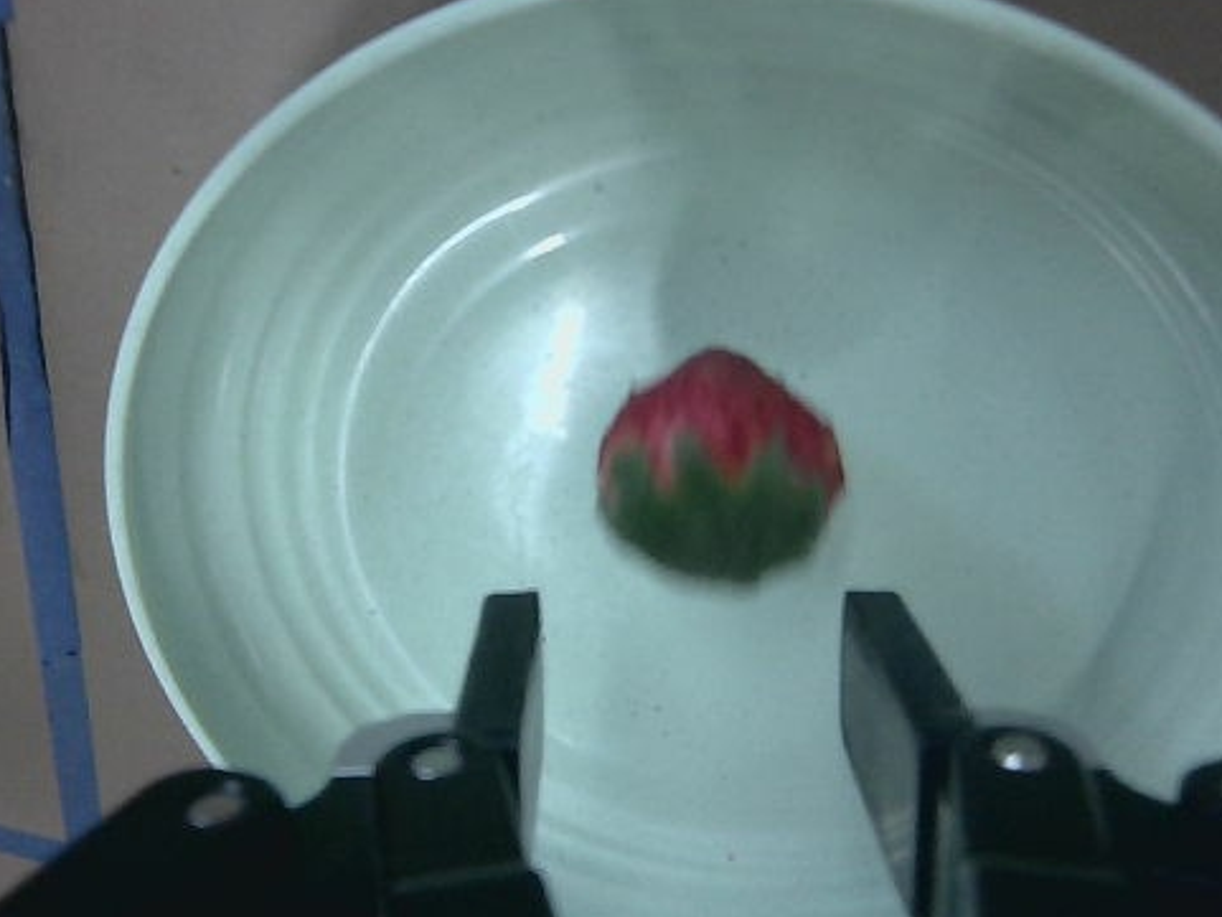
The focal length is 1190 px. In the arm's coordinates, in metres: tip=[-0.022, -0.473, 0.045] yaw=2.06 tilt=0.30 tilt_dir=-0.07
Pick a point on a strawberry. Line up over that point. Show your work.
Strawberry: at (722, 473)
Going straight down, the gripper lands at: (710, 569)
Error right in the picture ≈ 0.002 m
Error up in the picture ≈ 0.016 m
Picture right, in the arm's axes = (cos(yaw), sin(yaw)) = (cos(2.06), sin(2.06)) = (-0.470, 0.883)
Picture up, in the arm's axes = (-sin(yaw), cos(yaw)) = (-0.883, -0.470)
Move = error right × picture right + error up × picture up = 0.002 × (-0.470, 0.883) + 0.016 × (-0.883, -0.470) = (-0.015, -0.006) m
New position = tip + move = (-0.022, -0.473) + (-0.015, -0.006) = (-0.037, -0.479) m
Length of the move = √((-0.015)² + (-0.006)²) = 0.016 m
Lined up to begin with (within 0.02 m)? 0.016 < 0.02, so yes
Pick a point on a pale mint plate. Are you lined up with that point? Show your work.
Pale mint plate: at (1101, 367)
Going straight down, the gripper lands at: (710, 569)
Error right in the picture ≈ 0.054 m
Error up in the picture ≈ 0.029 m
Picture right, in the arm's axes = (cos(yaw), sin(yaw)) = (cos(2.06), sin(2.06)) = (-0.470, 0.883)
Picture up, in the arm's axes = (-sin(yaw), cos(yaw)) = (-0.883, -0.470)
Move = error right × picture right + error up × picture up = 0.054 × (-0.470, 0.883) + 0.029 × (-0.883, -0.470) = (-0.051, 0.034) m
New position = tip + move = (-0.022, -0.473) + (-0.051, 0.034) = (-0.073, -0.439) m
Length of the move = √((-0.051)² + 0.034²) = 0.061 m
Lined up (within 0.02 m)? 0.061 ≥ 0.02, so no
